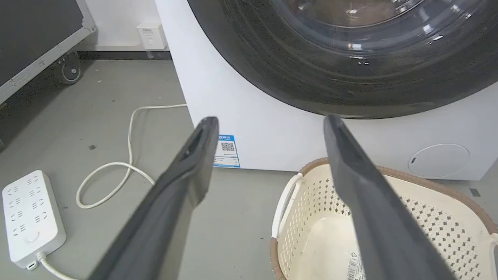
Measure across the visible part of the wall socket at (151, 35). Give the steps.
Physical span ≈ 11.2 cm
Edge pixels: (148, 22), (156, 50)
Apparent span = √((156 − 148)² + (50 − 22)²) = 29 px
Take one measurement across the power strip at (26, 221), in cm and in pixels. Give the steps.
Physical span ≈ 11.6 cm
Edge pixels: (6, 228), (58, 212)
Apparent span = √((58 − 6)² + (228 − 212)²) = 54 px
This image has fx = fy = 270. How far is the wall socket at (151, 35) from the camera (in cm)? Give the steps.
Depth = focal length × physical span / apparent span = 270 × 11.2 / 29 = 104.3 cm
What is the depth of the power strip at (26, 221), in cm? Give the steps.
Depth = focal length × physical span / apparent span = 270 × 11.6 / 54 = 58.0 cm
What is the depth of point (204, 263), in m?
0.500
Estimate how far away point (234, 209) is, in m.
0.580
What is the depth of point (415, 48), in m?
0.378
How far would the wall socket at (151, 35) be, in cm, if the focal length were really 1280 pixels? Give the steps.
Depth = focal length × physical span / apparent span = 1280 × 11.2 / 29 = 494.3 cm
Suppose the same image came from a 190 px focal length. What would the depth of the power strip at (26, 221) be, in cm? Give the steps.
Depth = focal length × physical span / apparent span = 190 × 11.6 / 54 = 40.8 cm
